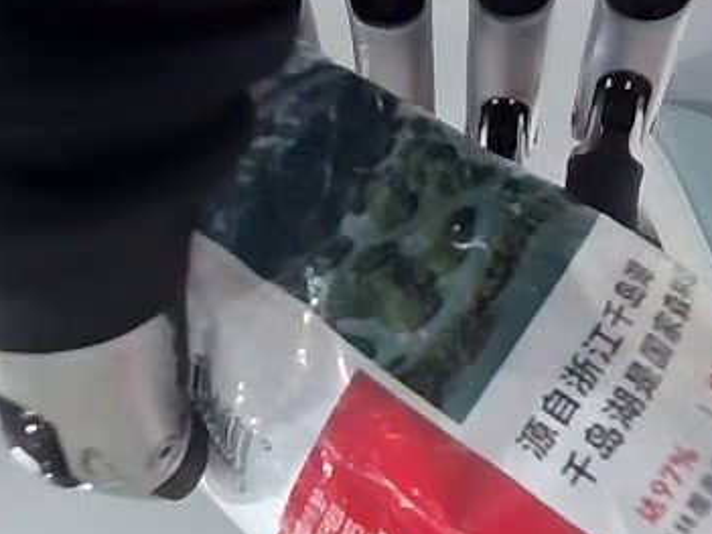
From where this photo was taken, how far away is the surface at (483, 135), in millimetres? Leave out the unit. 143
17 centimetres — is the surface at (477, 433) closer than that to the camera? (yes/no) Yes
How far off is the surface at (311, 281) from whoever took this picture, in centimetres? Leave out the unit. 8
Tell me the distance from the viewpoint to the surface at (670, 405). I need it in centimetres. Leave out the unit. 7
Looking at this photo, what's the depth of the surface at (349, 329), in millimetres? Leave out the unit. 78
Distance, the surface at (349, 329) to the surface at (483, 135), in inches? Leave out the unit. 3
